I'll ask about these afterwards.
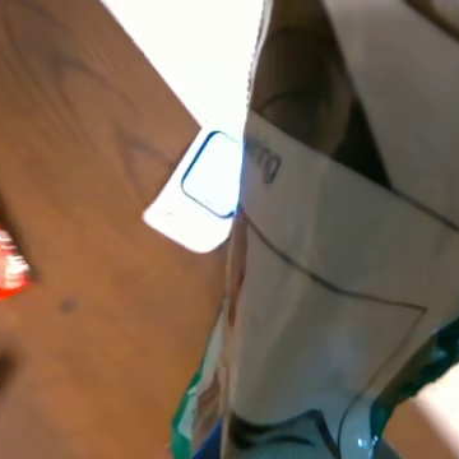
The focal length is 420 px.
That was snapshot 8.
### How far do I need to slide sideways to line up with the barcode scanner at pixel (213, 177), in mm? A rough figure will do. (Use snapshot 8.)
Left 80 mm.

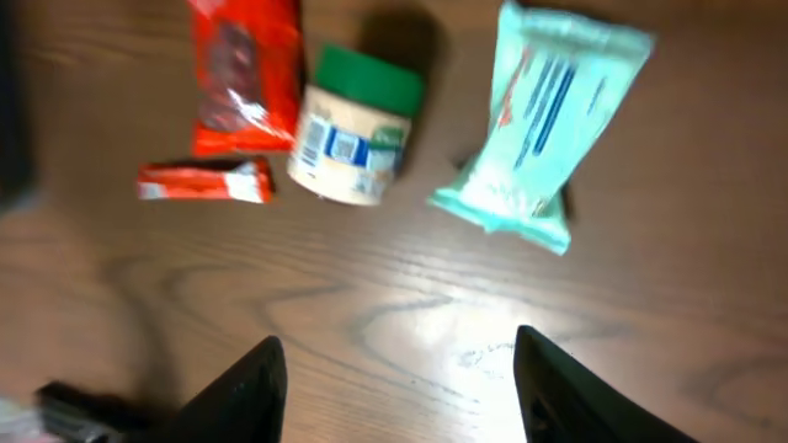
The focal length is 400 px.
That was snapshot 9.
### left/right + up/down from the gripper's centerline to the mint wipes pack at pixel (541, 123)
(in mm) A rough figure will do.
Right 84 mm, up 27 mm.

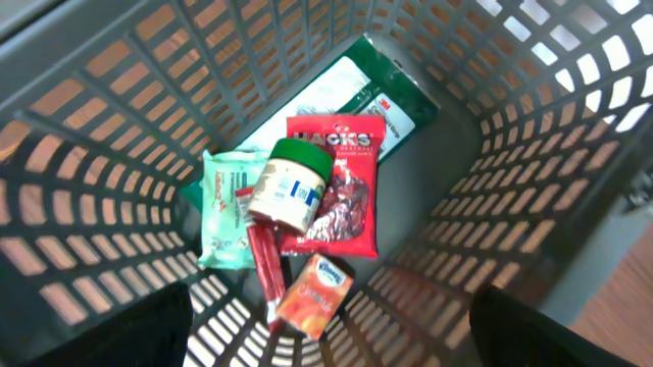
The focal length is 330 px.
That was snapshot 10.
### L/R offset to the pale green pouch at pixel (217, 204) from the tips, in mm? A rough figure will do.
Left 121 mm.

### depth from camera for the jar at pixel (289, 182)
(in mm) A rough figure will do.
314 mm.

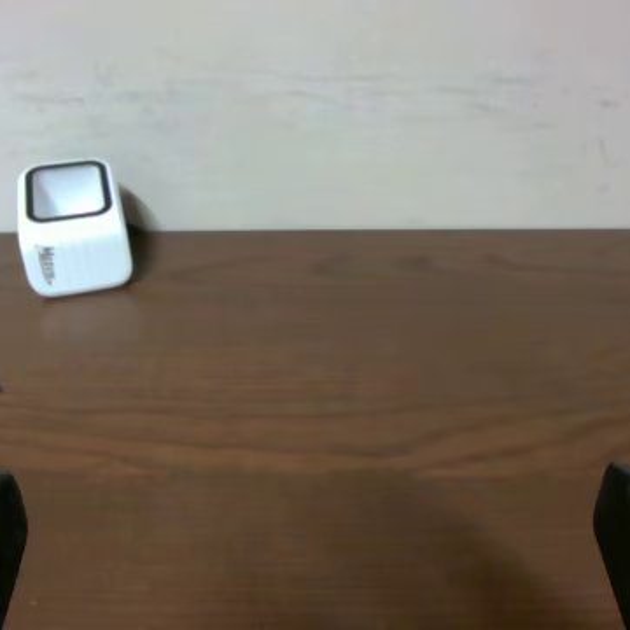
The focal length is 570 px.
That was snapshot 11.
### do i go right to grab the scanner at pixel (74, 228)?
No.

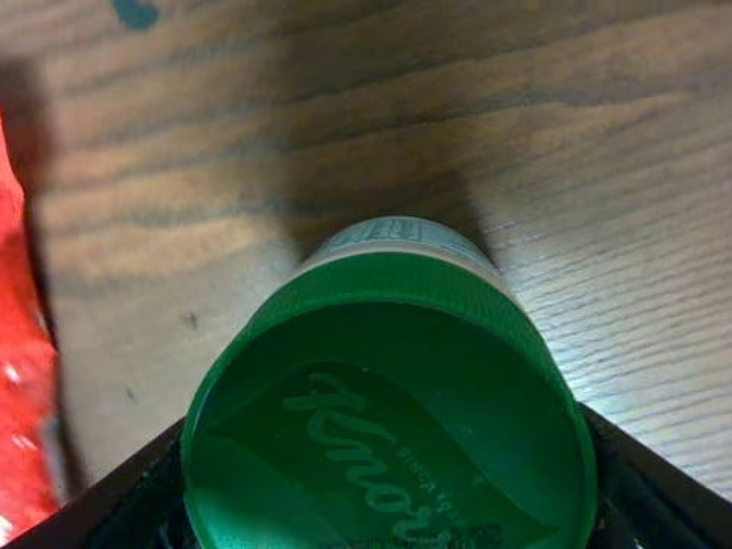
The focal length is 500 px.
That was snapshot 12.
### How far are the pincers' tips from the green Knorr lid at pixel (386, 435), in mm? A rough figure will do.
21 mm.

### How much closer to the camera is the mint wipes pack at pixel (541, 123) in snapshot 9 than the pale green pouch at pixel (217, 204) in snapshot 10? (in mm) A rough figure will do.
134 mm.

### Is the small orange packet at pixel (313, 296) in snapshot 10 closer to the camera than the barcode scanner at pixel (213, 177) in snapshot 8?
Yes.

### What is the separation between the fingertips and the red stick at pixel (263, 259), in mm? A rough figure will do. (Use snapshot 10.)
273 mm.

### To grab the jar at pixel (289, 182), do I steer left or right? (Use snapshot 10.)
Left.

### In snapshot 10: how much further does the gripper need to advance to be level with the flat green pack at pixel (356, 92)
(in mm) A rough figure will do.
357 mm.

